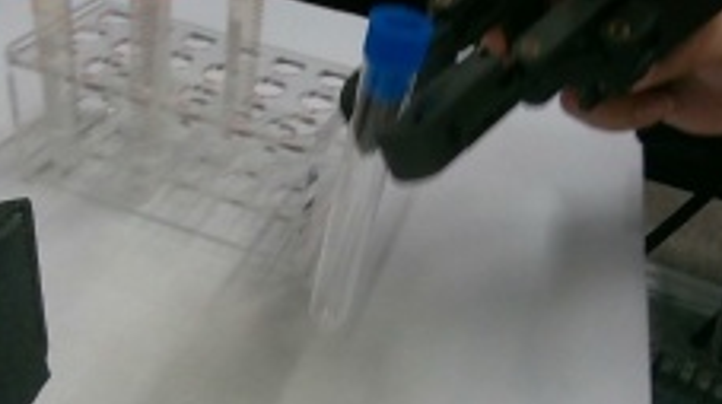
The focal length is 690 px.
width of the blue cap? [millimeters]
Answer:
It's about 16mm across.
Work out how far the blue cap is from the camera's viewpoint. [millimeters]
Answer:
It's about 172mm away.
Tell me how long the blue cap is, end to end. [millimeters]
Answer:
I make the blue cap about 24mm.
